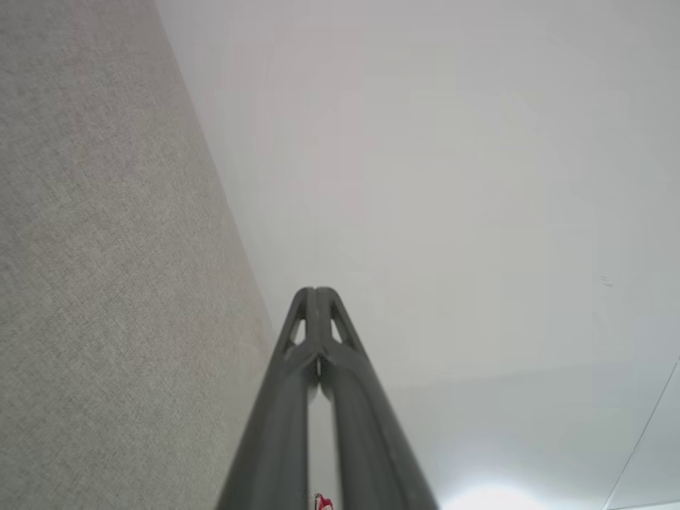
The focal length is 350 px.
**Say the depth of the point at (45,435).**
roughly 14.7 centimetres

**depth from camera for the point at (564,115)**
roughly 49.2 centimetres

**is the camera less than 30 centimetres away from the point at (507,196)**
no

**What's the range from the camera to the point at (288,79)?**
roughly 49.8 centimetres

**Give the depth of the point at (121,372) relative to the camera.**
roughly 19.2 centimetres

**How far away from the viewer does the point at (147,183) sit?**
roughly 23.9 centimetres

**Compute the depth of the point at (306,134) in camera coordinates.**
roughly 54.1 centimetres

